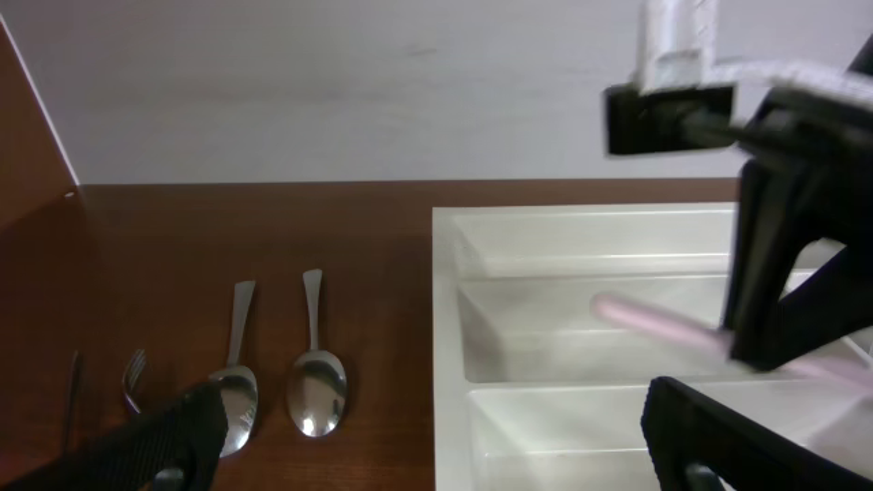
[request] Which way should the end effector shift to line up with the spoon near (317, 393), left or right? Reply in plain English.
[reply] In the photo, the spoon near (317, 393) is found to the left of the gripper.
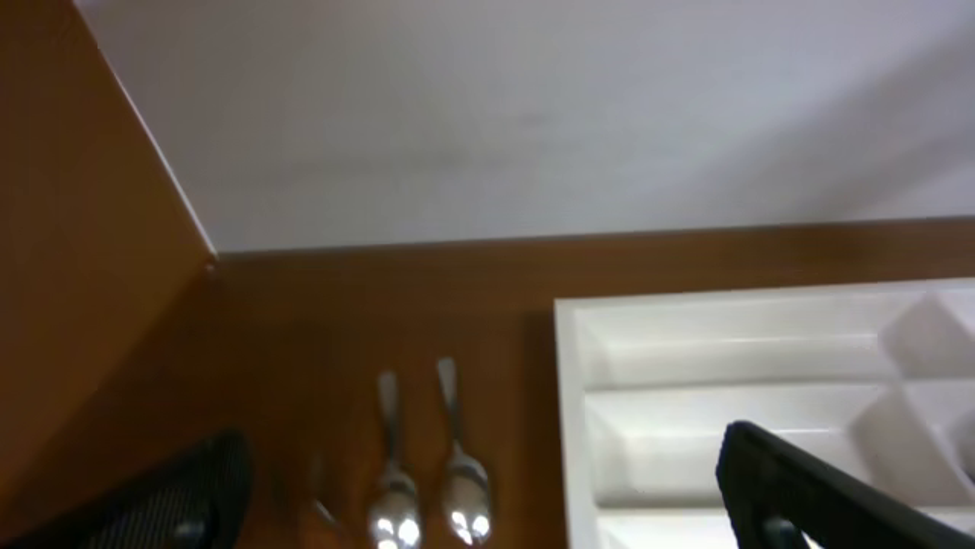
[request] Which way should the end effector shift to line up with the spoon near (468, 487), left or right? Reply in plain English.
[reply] In the photo, the spoon near (468, 487) is found to the left of the gripper.
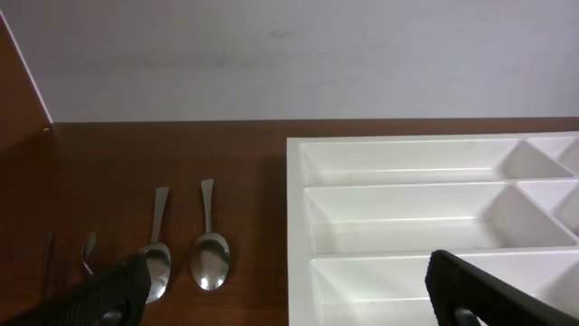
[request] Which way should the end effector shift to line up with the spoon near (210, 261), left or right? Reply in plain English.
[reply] In the photo, the spoon near (210, 261) is found to the left of the gripper.
